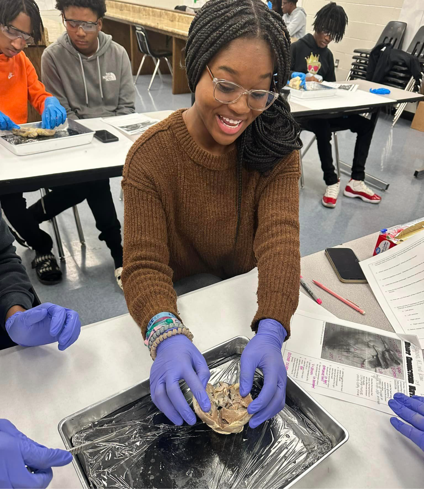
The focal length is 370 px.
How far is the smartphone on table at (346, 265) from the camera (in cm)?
109.1
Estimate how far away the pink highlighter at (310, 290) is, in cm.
98.8
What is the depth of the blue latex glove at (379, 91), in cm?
295.5
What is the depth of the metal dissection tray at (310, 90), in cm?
263.9
